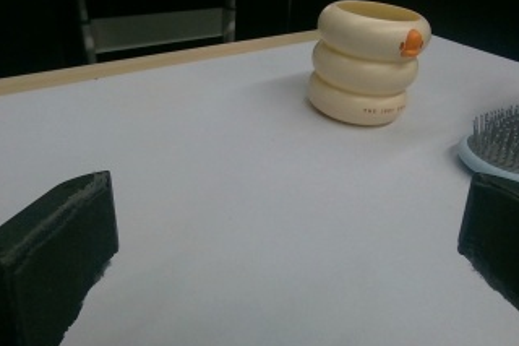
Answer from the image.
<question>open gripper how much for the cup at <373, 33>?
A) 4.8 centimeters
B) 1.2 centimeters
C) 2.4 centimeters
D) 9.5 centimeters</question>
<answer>D</answer>
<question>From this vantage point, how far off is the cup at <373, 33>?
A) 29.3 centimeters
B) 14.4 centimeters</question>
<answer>A</answer>
